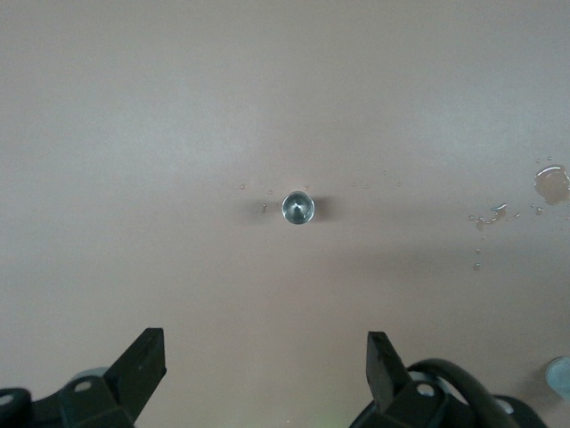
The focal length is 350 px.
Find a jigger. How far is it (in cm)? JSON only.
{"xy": [298, 208], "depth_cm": 51.9}
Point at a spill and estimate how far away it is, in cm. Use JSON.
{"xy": [552, 183], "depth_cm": 61.7}
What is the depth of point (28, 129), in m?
0.624
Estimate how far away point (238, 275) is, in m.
0.653
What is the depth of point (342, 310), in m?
0.659
